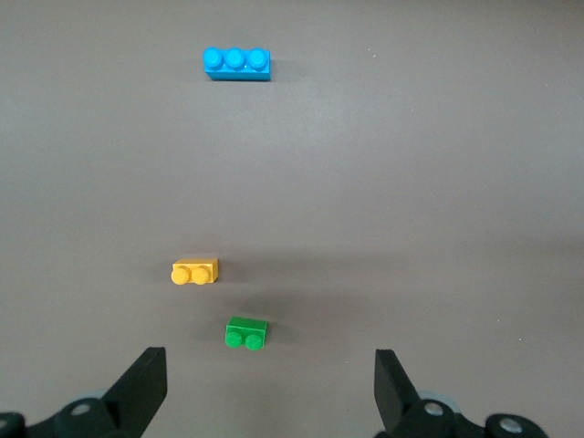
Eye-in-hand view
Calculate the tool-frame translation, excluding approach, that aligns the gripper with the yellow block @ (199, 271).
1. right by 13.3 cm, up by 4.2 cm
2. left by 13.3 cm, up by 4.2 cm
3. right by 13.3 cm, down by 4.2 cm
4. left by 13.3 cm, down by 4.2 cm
4
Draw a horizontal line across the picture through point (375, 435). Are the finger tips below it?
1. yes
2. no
2
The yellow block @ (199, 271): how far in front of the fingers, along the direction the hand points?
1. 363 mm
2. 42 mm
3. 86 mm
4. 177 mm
1
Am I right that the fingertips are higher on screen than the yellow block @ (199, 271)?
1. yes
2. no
2
